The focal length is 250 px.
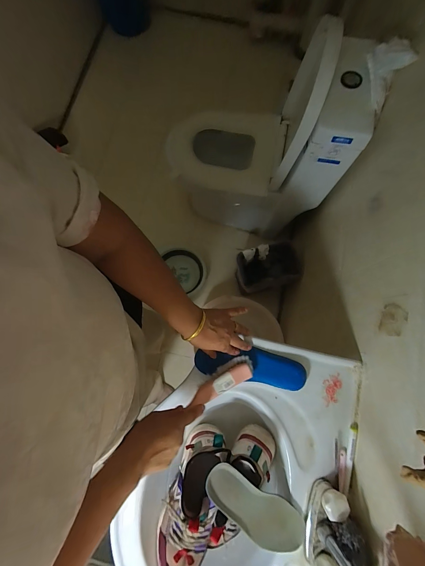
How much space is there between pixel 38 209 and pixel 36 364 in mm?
98

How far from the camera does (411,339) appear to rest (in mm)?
429

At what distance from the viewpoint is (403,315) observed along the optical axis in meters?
0.45

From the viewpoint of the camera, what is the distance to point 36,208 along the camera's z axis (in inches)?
6.23

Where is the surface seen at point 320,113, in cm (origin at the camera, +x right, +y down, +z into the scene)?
(26.7, -42.0, 63.0)

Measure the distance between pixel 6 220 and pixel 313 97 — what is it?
701 mm

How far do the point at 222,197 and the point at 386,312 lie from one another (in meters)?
0.88

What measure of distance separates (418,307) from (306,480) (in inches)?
14.90

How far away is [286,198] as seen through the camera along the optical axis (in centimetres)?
93.5

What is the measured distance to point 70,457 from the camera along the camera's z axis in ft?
0.62

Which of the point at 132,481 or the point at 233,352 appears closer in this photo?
the point at 132,481

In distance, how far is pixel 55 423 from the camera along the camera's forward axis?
6.90 inches

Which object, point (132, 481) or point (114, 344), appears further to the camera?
point (132, 481)

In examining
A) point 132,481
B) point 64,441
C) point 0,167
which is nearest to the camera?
point 0,167

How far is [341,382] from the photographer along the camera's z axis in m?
0.52

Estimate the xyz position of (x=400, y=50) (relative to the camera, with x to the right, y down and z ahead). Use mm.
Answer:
(413, -512, 561)

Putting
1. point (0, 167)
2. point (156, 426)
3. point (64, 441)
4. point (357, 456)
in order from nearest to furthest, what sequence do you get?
point (0, 167)
point (64, 441)
point (156, 426)
point (357, 456)

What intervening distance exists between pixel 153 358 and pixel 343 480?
79.4 cm

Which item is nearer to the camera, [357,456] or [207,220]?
[357,456]

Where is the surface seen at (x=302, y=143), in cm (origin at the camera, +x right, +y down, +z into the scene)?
(24.9, -38.6, 70.3)

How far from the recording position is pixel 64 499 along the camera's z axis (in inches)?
7.24

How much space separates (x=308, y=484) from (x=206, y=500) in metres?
0.20

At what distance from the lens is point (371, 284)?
0.57 meters
